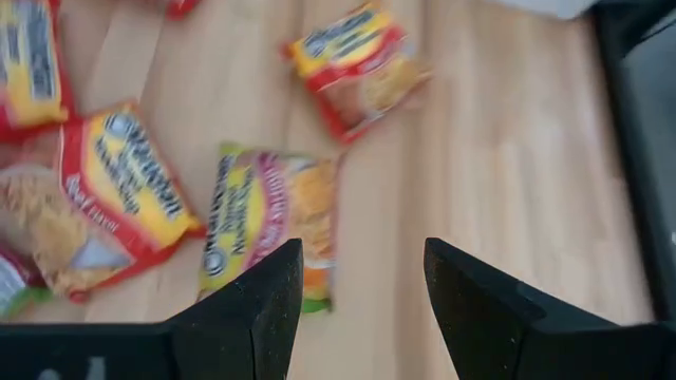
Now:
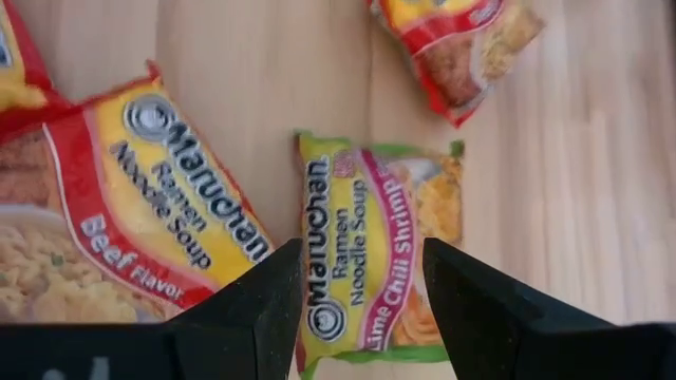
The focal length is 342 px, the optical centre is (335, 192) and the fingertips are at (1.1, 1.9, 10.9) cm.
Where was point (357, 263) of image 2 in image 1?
[239, 223]
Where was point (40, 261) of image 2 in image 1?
[39, 198]
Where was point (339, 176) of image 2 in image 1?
[238, 166]
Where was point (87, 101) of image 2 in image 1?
[87, 116]
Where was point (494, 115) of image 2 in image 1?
[397, 140]
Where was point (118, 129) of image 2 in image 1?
[100, 130]
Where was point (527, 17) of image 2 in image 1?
[415, 66]
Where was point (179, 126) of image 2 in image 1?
[136, 131]
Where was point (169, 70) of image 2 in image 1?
[148, 103]
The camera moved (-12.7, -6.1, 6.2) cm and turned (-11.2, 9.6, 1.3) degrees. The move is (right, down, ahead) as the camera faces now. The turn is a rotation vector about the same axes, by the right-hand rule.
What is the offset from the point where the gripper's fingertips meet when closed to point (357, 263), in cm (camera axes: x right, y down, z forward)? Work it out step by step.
Same point in image 1: (239, 223)
Lens distortion: small
Corrected for the turn = (239, 223) rotated by (11.2, -9.6, -1.3) degrees = (173, 159)
Shift in x = 173 - 357 = -184 px
Pixels from centre = 173 - 335 = -162 px
Depth = (focal length * move right - pixels from centre * move ahead) / shift = (342 * (-12.7) - (-162) * 6.2) / (-184) = (-4343.4 - (-1004.4)) / (-184) = -3339 / (-184) = 18.1 cm
Right of the camera = (x - centre x) * depth / focal length = (357 - 335) * 18.1 / 342 = 1.2 cm
Down from the camera = (y - centre y) * depth / focal length = (263 - 192) * 18.1 / 342 = 3.8 cm
From the fingertips = (right, down, depth) - fingertips = (1.2, 3.8, 18.1) - (1.1, 1.9, 10.9) = (0.1, 1.9, 7.2) cm
Between the fingers? no
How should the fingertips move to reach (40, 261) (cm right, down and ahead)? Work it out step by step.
Same point in image 1: (39, 198)
Lens distortion: small
Corrected for the turn = (39, 198) rotated by (11.2, -9.6, -1.3) degrees = (-86, 134)
Shift in y = 134 - 261 = -127 px
Pixels from centre = 134 - 192 = -58 px
Depth = (focal length * move down - pixels from centre * move ahead) / shift = (342 * (-6.1) - (-58) * 6.2) / (-127) = (-2086.2 - (-359.6)) / (-127) = -1726.6 / (-127) = 13.6 cm
Right of the camera ≈ -11.9 cm
Down from the camera ≈ 2.8 cm
From the fingertips = (right, down, depth) - fingertips = (-11.9, 2.8, 13.6) - (1.1, 1.9, 10.9) = (-13.0, 0.9, 2.7) cm
Between the fingers? no
